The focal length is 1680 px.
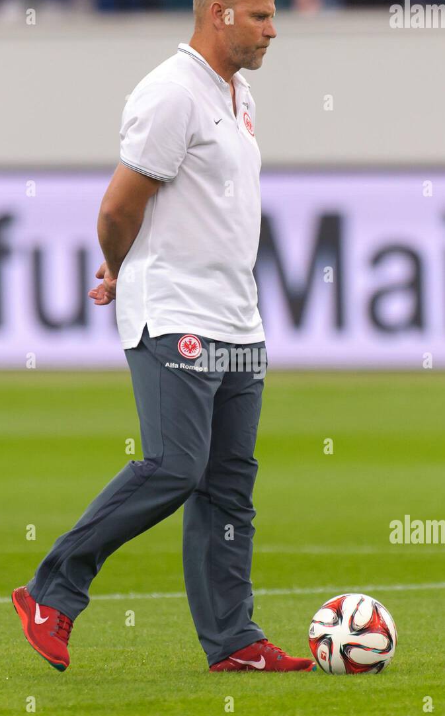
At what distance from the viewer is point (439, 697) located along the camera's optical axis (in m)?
5.74

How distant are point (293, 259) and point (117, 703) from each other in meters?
13.6

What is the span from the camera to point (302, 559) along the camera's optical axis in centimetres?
949

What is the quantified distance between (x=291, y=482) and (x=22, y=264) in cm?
716

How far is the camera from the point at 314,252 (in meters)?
19.1

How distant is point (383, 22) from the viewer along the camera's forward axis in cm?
2063

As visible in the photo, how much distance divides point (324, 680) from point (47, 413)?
36.5 ft

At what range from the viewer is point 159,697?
580 cm

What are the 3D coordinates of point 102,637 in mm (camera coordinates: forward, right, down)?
(7156, -513, 1192)

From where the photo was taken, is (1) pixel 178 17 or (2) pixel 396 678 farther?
(1) pixel 178 17

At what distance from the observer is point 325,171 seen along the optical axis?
19981 millimetres

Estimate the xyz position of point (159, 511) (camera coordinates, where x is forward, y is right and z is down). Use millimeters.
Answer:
(5929, -222, 541)

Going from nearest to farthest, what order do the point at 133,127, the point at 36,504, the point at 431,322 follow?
the point at 133,127 < the point at 36,504 < the point at 431,322

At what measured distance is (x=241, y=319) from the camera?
20.2 feet

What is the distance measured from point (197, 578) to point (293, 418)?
1024cm

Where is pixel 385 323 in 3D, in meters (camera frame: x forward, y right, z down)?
(18.91, 1.83, -0.39)

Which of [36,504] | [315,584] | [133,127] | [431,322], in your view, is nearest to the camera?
[133,127]

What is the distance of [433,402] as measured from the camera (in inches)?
700

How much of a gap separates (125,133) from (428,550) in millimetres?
4704

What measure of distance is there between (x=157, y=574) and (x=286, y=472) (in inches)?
174

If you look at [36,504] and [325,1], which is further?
[325,1]

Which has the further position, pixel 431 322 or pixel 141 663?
pixel 431 322

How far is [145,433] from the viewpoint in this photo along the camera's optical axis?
19.8 feet
